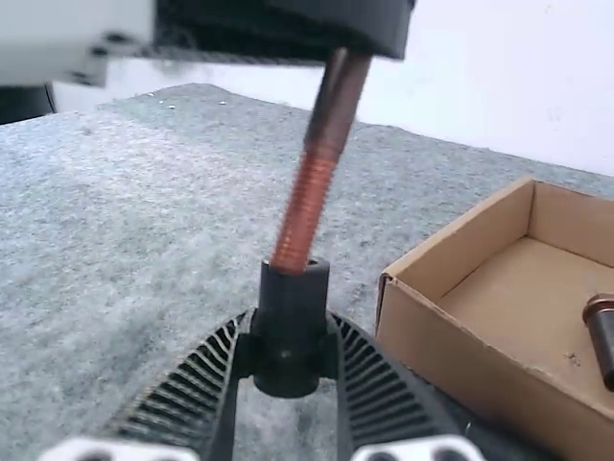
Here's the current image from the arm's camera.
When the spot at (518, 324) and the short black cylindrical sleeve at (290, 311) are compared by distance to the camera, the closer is the short black cylindrical sleeve at (290, 311).
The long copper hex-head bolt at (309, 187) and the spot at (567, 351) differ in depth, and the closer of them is the long copper hex-head bolt at (309, 187).
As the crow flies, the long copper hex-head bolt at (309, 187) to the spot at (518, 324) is 0.163 m.
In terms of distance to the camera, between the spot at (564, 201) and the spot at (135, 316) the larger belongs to the spot at (564, 201).
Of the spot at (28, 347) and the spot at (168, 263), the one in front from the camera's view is the spot at (28, 347).
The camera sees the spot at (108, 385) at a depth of 0.184 m.
